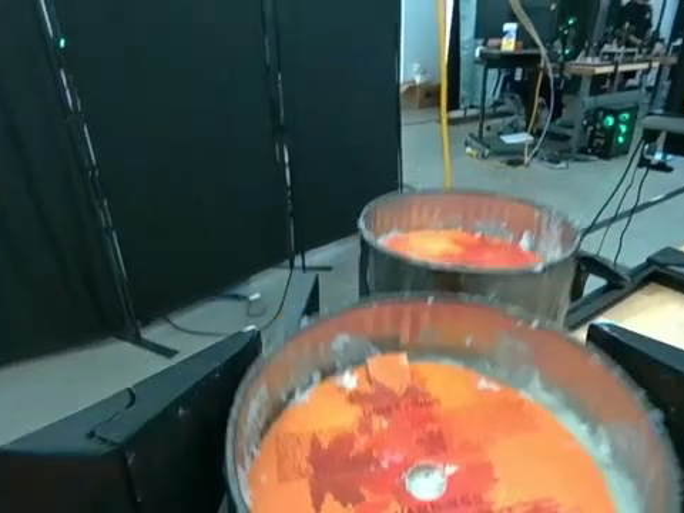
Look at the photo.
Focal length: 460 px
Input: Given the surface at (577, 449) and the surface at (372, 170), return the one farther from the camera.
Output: the surface at (372, 170)
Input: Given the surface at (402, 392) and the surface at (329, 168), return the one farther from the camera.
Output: the surface at (329, 168)
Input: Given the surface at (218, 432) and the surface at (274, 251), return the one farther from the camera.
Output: the surface at (274, 251)
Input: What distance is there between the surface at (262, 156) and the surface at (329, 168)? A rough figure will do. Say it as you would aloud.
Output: thirty-nine centimetres
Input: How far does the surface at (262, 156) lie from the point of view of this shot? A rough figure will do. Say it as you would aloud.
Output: two hundred seven centimetres
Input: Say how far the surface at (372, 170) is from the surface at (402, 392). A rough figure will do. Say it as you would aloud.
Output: two hundred forty-seven centimetres
